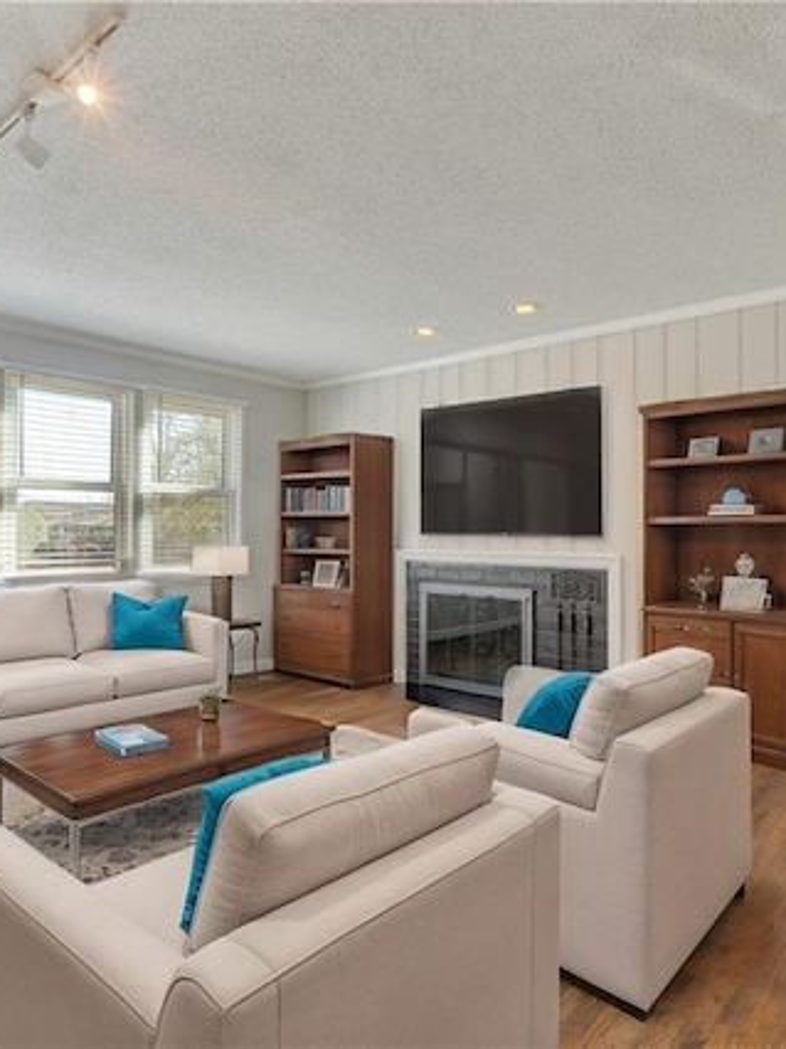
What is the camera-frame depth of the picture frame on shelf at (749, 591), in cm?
397.5
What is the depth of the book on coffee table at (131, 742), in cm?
292.8
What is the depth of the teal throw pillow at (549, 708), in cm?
225.0
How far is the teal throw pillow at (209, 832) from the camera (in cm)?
127.7
